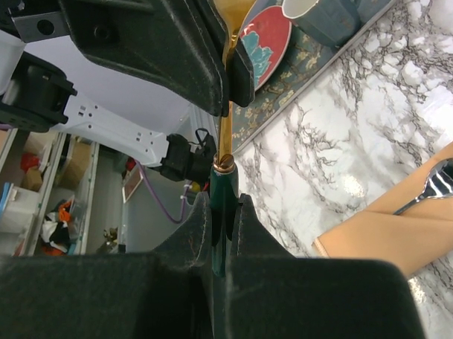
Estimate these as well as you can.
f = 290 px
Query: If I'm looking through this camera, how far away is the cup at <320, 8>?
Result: approx. 404 mm
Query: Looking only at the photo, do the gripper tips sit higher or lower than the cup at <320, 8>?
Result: lower
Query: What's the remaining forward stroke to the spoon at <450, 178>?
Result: approx. 94 mm
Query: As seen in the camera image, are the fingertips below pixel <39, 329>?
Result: no
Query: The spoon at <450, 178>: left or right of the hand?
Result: right
